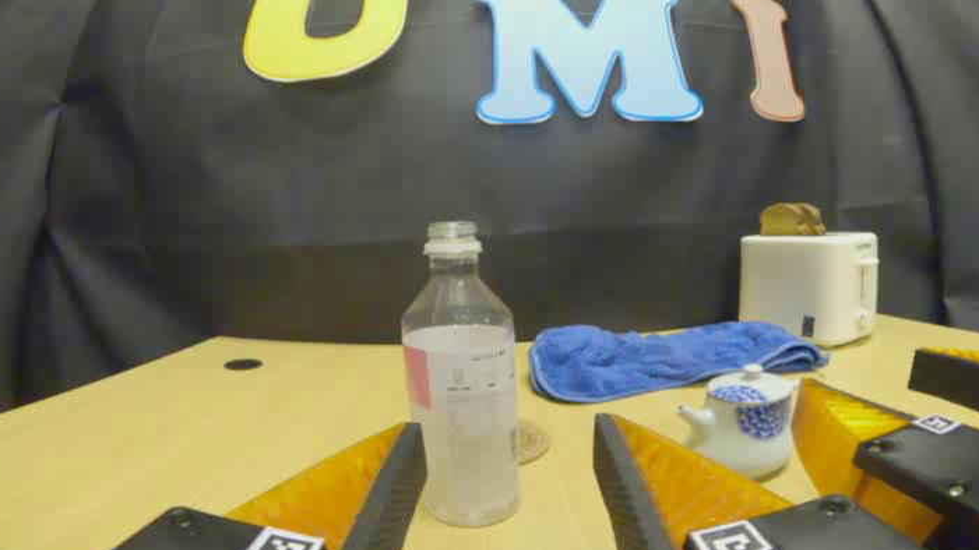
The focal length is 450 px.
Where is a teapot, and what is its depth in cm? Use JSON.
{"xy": [743, 437], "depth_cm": 22.3}
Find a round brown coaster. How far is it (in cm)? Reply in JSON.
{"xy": [531, 437], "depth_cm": 35.0}
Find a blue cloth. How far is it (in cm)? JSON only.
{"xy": [594, 365], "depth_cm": 47.6}
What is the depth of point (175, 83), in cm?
69.4
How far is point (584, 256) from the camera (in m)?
0.714
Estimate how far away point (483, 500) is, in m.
0.215
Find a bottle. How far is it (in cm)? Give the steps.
Location: (457, 325)
Edges: (406, 376), (512, 371)
Span in pixels = √((512 − 406)² + (376 − 371)²) = 106 px
Actual span ≈ 5.5 cm
Depth = focal length × actual span / span in pixels = 450 × 5.5 / 106 = 23.3 cm
